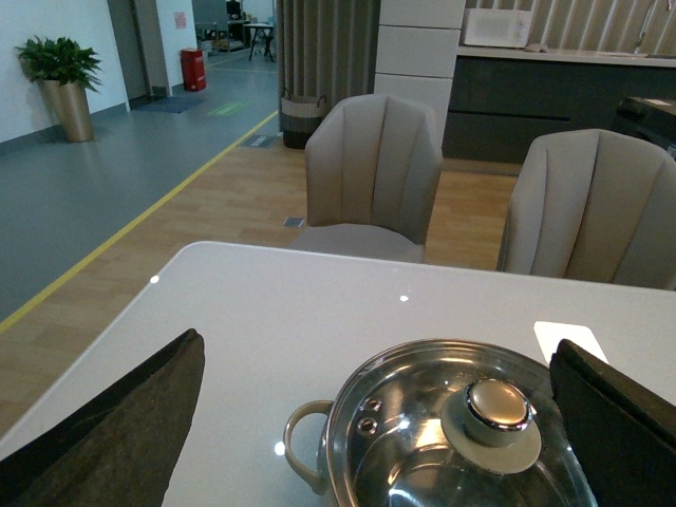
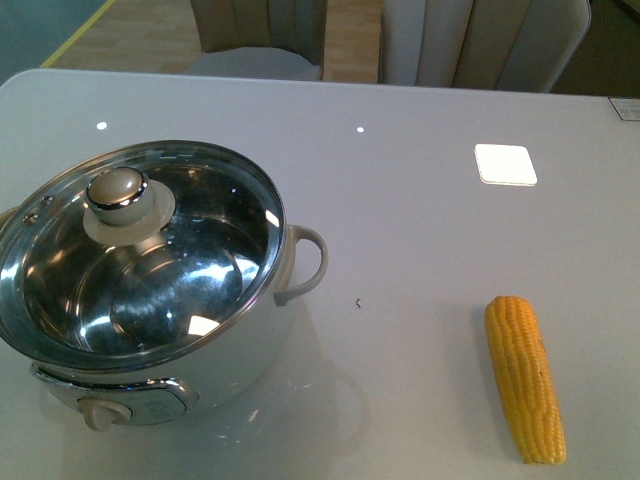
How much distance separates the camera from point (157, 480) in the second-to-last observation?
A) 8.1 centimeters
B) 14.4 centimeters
A) 8.1 centimeters
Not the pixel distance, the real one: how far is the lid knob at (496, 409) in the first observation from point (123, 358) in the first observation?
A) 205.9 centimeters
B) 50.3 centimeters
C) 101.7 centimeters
B) 50.3 centimeters
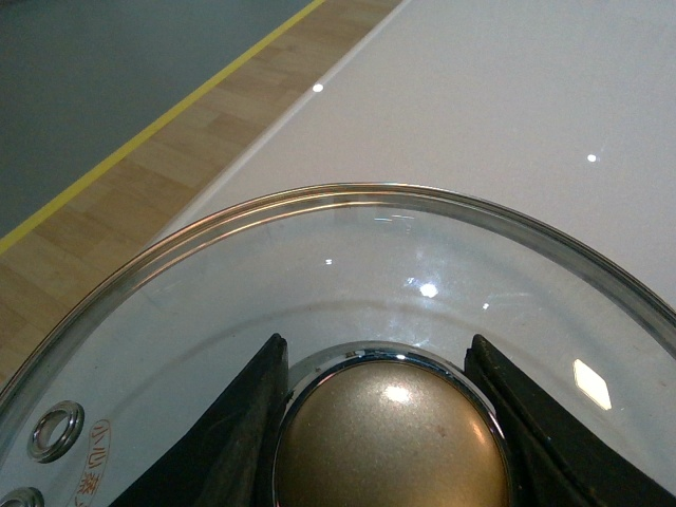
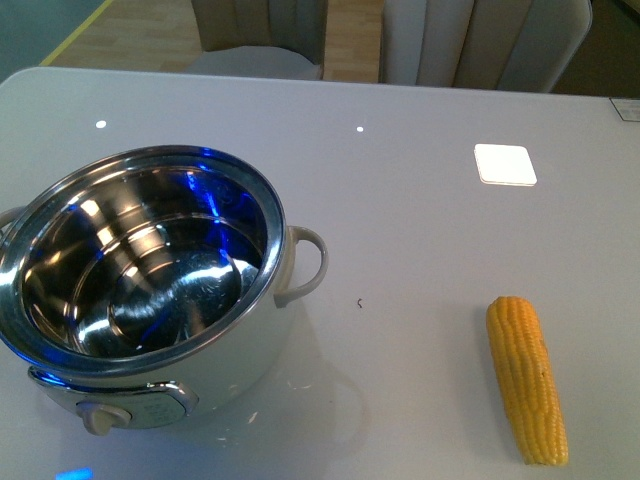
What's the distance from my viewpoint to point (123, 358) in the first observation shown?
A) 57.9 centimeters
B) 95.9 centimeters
A) 57.9 centimeters
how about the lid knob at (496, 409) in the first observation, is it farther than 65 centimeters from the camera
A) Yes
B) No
B) No
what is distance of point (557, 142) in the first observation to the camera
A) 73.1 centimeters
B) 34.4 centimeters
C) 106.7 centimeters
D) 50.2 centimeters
C) 106.7 centimeters
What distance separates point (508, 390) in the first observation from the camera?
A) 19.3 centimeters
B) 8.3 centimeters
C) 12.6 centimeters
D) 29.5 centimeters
D) 29.5 centimeters
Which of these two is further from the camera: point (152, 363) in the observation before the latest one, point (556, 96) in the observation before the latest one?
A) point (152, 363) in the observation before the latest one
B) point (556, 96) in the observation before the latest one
B) point (556, 96) in the observation before the latest one
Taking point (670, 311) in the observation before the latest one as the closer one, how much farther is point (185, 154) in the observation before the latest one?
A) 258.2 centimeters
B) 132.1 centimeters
B) 132.1 centimeters
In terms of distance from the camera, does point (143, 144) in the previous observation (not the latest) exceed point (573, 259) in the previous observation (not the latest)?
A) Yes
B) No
A) Yes
